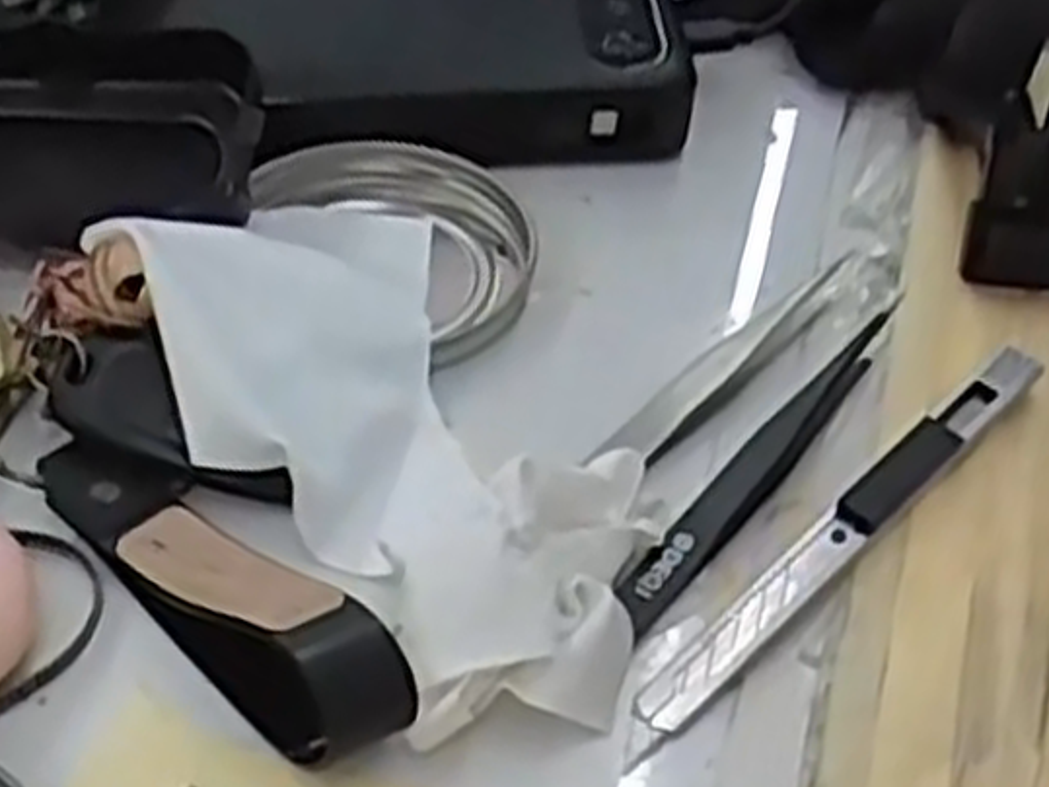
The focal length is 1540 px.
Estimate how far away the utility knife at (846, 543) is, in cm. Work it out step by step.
Opposite edges: (627, 747), (1029, 355)
True size parallel to the image plane: about 11.5 cm
Apparent size = sqrt((1029 - 627)^2 + (747 - 355)^2) = 561 px
Depth = focal length * true size / apparent size = 1540 * 11.5 / 561 = 31.6 cm
